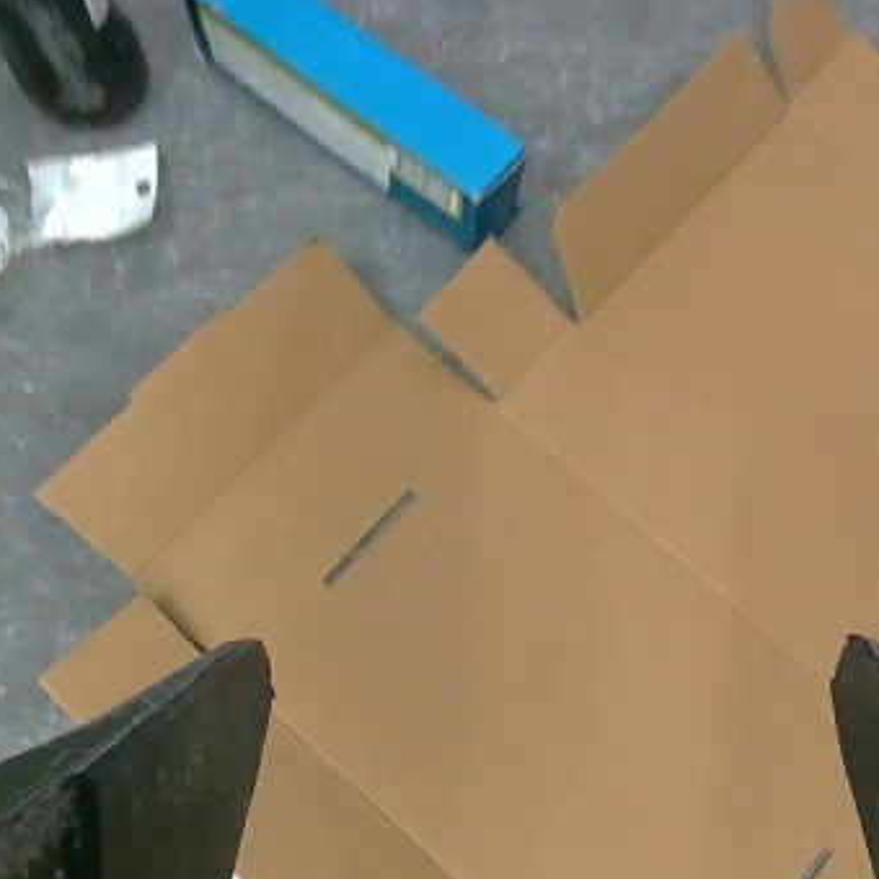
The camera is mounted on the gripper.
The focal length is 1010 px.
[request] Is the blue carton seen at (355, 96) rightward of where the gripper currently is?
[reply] No
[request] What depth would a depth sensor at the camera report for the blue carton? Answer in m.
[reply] 0.483
